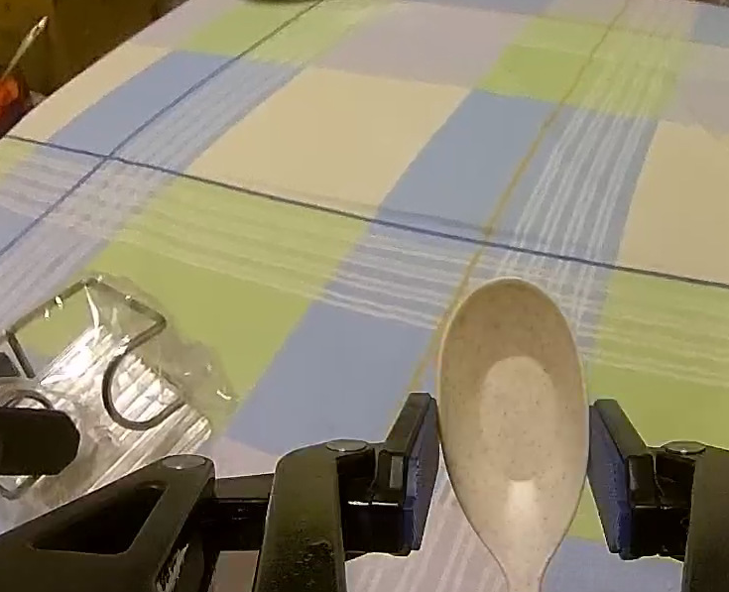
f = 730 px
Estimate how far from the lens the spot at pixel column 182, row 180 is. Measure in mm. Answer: 472
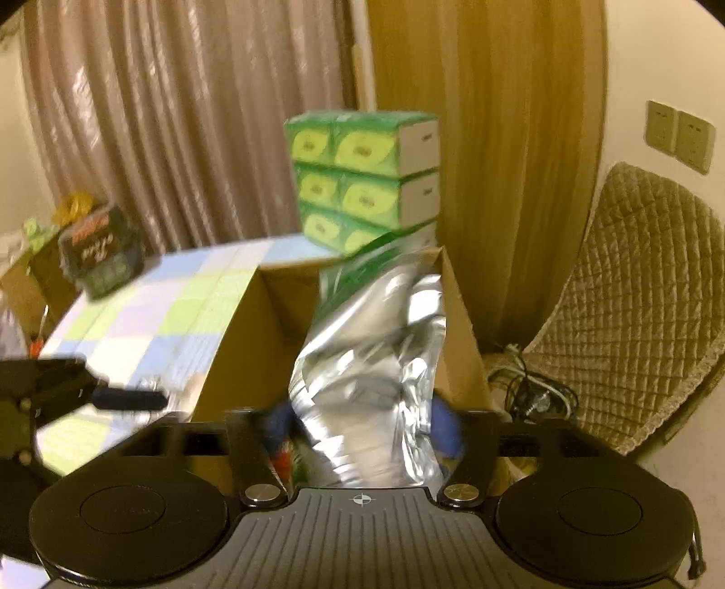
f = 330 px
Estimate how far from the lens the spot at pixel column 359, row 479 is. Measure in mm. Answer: 103
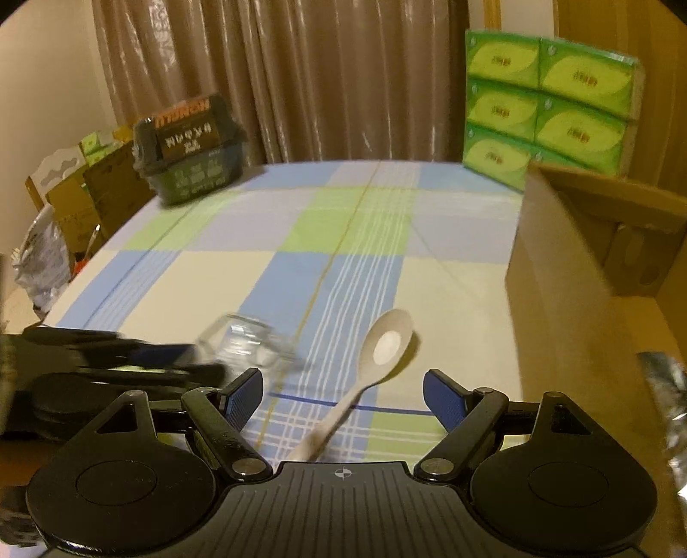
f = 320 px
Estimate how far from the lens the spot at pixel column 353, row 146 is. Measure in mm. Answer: 1281
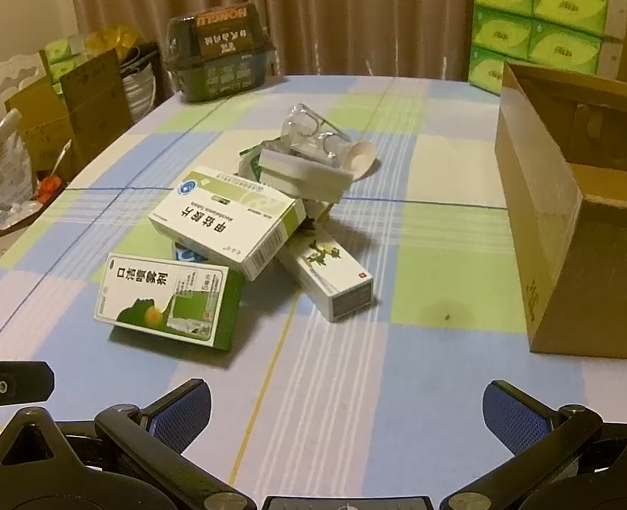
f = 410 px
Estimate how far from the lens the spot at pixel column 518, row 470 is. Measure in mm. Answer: 59
